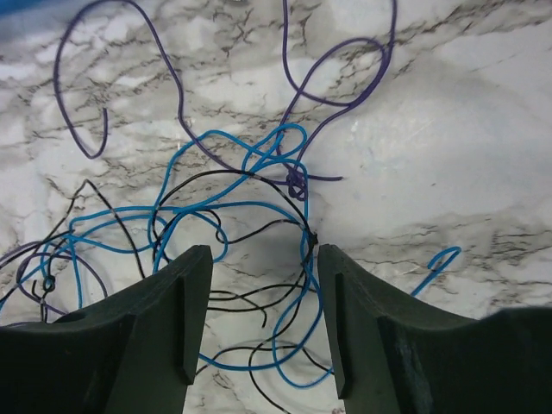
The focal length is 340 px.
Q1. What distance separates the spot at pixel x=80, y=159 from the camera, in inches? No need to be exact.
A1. It's roughly 8 in from the lens.

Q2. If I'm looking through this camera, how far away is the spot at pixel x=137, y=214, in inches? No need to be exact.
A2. Close to 8 in.

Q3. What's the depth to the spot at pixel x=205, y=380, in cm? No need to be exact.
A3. Close to 20 cm.

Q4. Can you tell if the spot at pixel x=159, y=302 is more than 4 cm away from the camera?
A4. yes

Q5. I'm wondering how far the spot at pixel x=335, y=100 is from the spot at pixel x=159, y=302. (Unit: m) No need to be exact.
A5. Around 0.13 m.

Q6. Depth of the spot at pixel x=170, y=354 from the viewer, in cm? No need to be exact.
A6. I'd estimate 9 cm.

